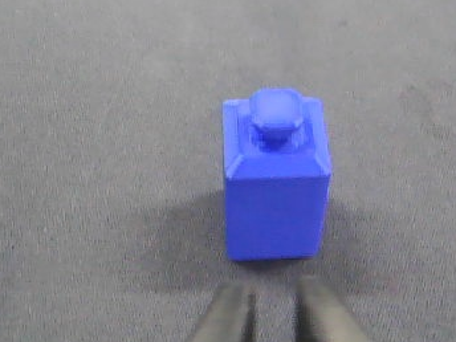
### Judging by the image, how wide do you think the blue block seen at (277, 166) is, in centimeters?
about 4.5 centimeters

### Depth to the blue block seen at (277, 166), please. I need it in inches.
about 10.8 inches

